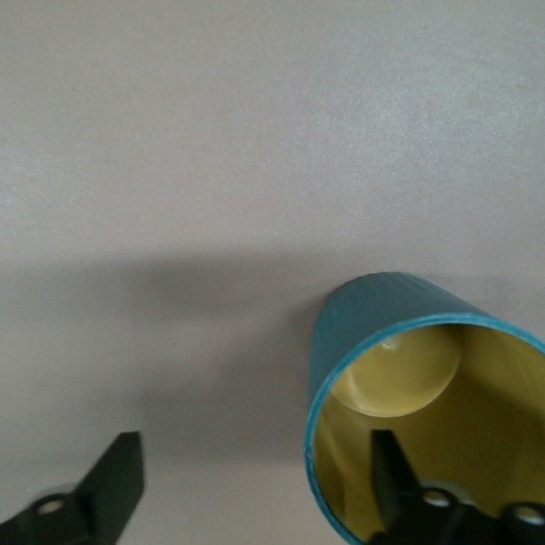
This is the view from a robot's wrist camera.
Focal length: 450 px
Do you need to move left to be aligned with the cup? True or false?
false
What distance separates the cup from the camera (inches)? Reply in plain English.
That's 6.7 inches.
